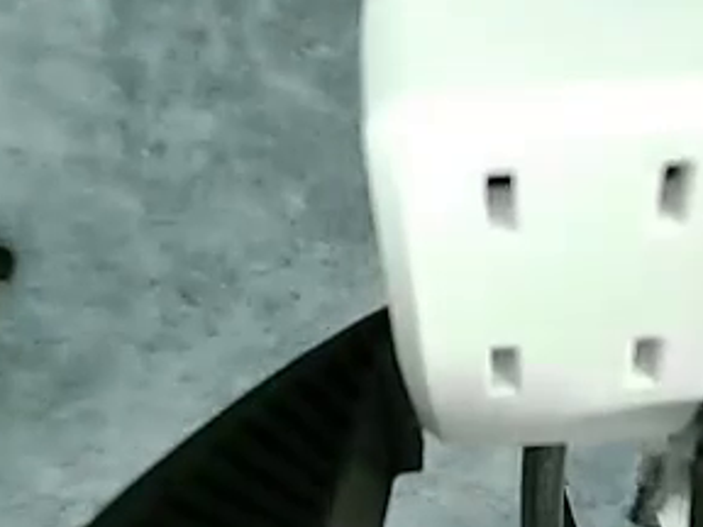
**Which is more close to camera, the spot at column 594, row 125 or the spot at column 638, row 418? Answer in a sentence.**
The spot at column 594, row 125 is nearer.

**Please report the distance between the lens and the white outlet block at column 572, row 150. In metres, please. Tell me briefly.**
Depth: 0.077 m.

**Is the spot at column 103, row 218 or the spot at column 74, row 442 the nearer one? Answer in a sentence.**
I'd say the spot at column 103, row 218.

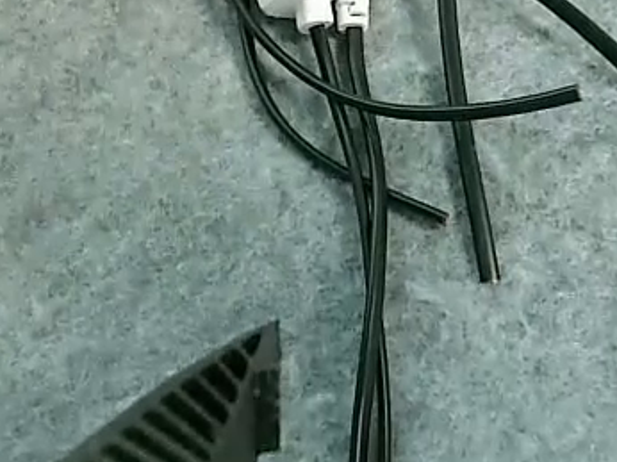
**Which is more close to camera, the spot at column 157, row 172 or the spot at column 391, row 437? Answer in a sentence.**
The spot at column 391, row 437 is nearer.

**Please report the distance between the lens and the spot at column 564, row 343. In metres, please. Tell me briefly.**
Depth: 0.204 m.

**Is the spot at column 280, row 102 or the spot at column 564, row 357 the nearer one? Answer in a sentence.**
I'd say the spot at column 564, row 357.

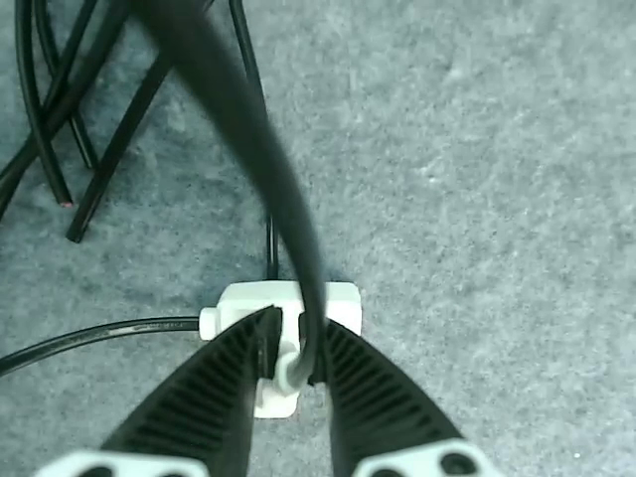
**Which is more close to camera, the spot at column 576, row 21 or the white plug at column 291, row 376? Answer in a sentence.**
The white plug at column 291, row 376 is nearer.

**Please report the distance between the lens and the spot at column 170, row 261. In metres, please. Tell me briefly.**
Depth: 0.165 m.

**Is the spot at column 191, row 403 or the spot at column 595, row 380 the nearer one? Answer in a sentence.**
I'd say the spot at column 191, row 403.

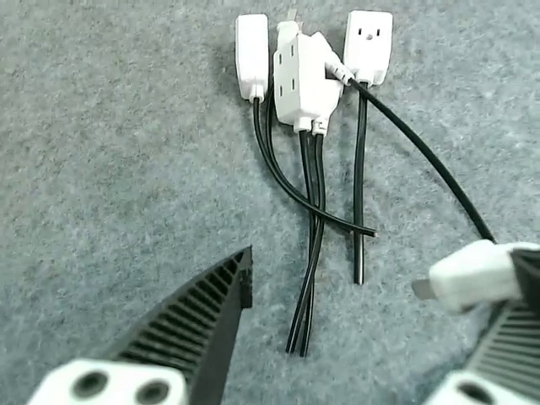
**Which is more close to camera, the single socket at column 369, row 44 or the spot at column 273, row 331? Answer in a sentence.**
The spot at column 273, row 331 is nearer.

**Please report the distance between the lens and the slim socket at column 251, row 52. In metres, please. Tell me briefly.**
Depth: 0.238 m.

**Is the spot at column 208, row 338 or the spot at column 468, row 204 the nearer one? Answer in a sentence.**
I'd say the spot at column 208, row 338.

